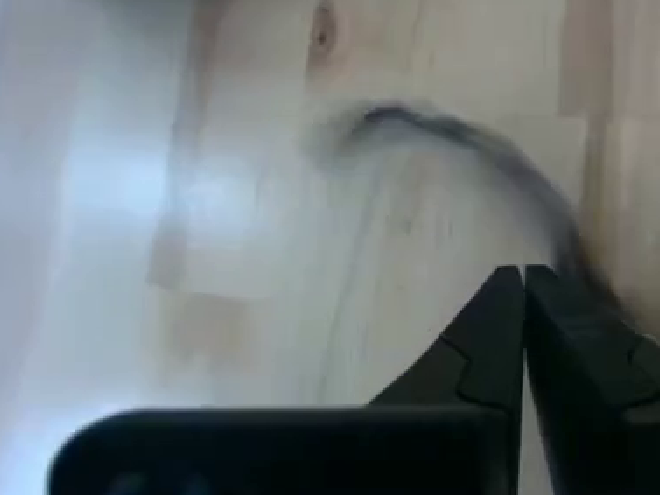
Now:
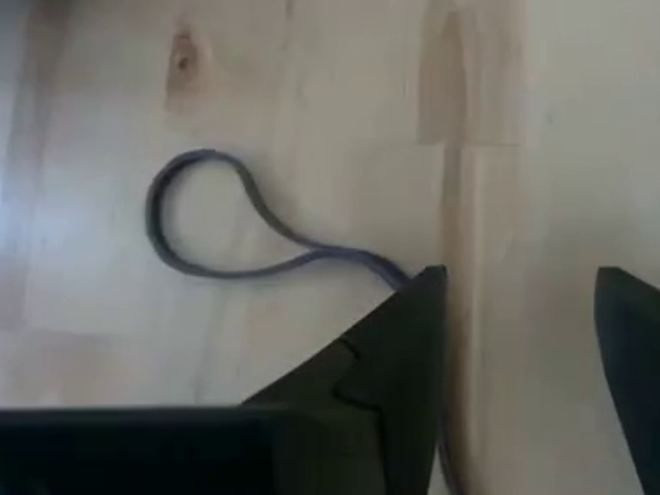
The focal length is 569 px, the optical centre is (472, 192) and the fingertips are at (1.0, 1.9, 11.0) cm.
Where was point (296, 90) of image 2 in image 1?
[429, 61]
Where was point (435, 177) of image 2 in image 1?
[575, 151]
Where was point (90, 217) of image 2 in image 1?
[238, 187]
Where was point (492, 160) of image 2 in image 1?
[642, 134]
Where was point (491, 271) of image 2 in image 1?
[639, 260]
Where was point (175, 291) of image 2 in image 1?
[312, 256]
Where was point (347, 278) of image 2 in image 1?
[475, 257]
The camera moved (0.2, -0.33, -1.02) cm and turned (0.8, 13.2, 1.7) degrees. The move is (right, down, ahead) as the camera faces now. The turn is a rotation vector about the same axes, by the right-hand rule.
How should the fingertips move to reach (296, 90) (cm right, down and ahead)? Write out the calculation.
In image 1: (429, 61)
Lens distortion: small
Corrected for the turn = (429, 61) rotated by (-0.8, -13.2, -1.7) degrees = (289, 67)
Disparity in y = 67 − 90 = -23 px
Pixels from centre = 67 − 192 = -125 px
Depth = (focal length × move down − pixels from centre × move ahead) ÷ disparity = (569 × (-0.33) − (-125) × (-1.02)) ÷ (-23) = (-187.77 − 127.5) ÷ (-23) = -315.27 ÷ (-23) = 13.7 cm
Right of the camera = (x − centre x) × depth ÷ focal length = (296 − 472) × 13.7 ÷ 569 = -4.2 cm
Down from the camera = (y − centre y) × depth ÷ focal length = (90 − 192) × 13.7 ÷ 569 = -2.5 cm
From the fingertips = (right, down, depth) − fingertips = (-4.2, -2.5, 13.7) − (1.0, 1.9, 11.0) = (-5.2, -4.4, 2.7) cm
If I closed now, would that point be between the fingertips? no
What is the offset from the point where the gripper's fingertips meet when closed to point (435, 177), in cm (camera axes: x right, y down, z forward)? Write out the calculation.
In image 1: (575, 151)
Lens distortion: small
Corrected for the turn = (575, 151) rotated by (-0.8, -13.2, -1.7) degrees = (442, 158)
Disparity in y = 158 − 177 = -19 px
Pixels from centre = 158 − 192 = -34 px
Depth = (focal length × move down − pixels from centre × move ahead) ÷ disparity = (569 × (-0.33) − (-34) × (-1.02)) ÷ (-19) = (-187.77 − 34.68) ÷ (-19) = -222.45 ÷ (-19) = 11.7 cm
Right of the camera = (x − centre x) × depth ÷ focal length = (435 − 472) × 11.7 ÷ 569 = -0.8 cm
Down from the camera = (y − centre y) × depth ÷ focal length = (177 − 192) × 11.7 ÷ 569 = -0.3 cm
From the fingertips = (right, down, depth) − fingertips = (-0.8, -0.3, 11.7) − (1.0, 1.9, 11.0) = (-1.8, -2.2, 0.7) cm
If I closed now, would that point be between the fingertips? no
